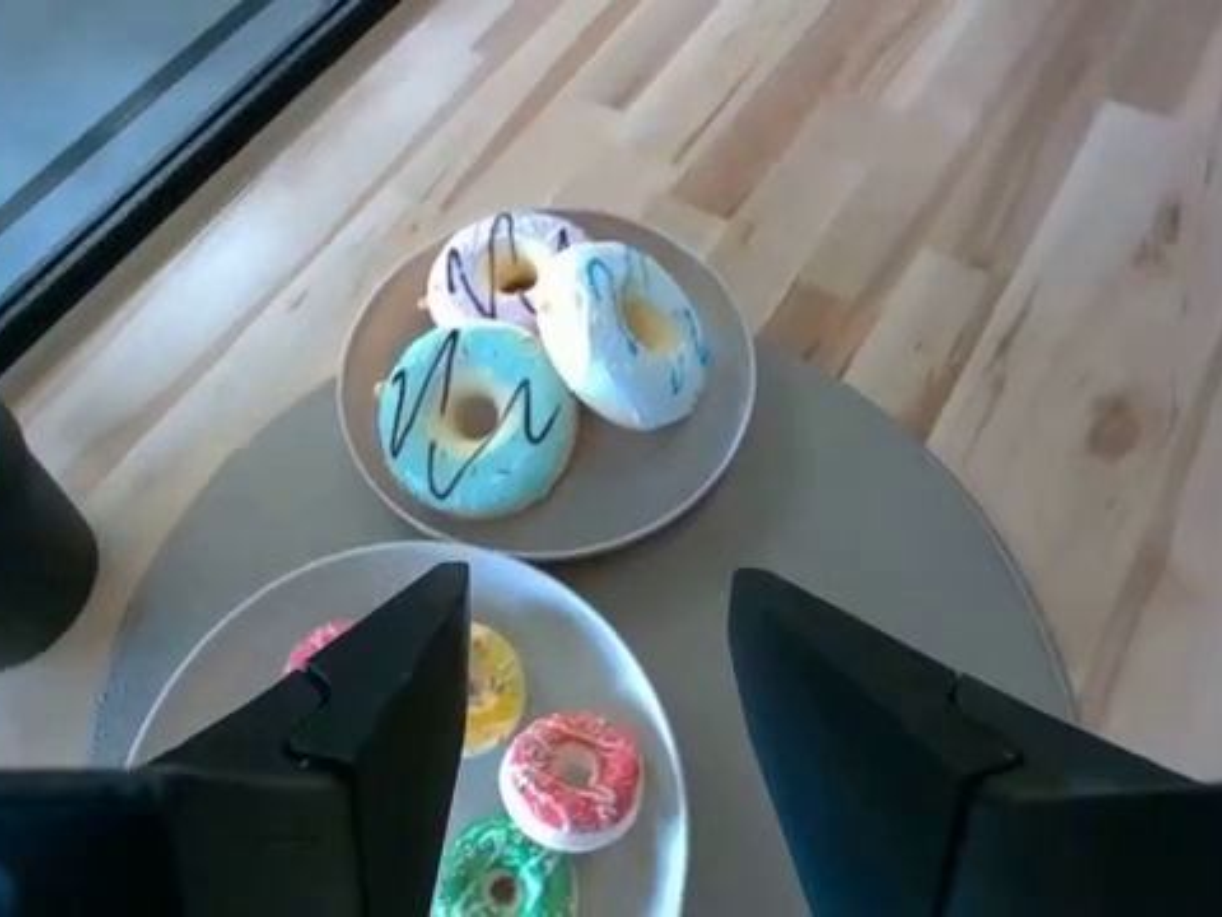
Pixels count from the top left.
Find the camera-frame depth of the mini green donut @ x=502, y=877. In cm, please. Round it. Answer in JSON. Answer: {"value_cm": 28}
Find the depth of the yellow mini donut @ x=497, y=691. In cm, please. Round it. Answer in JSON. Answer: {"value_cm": 30}
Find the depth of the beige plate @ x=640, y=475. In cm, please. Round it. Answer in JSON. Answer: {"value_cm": 36}
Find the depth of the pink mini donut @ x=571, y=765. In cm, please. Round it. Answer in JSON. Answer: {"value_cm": 28}
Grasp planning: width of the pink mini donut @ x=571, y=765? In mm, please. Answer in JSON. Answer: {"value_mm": 47}
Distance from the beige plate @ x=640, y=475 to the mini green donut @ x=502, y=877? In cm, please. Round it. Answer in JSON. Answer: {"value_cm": 17}
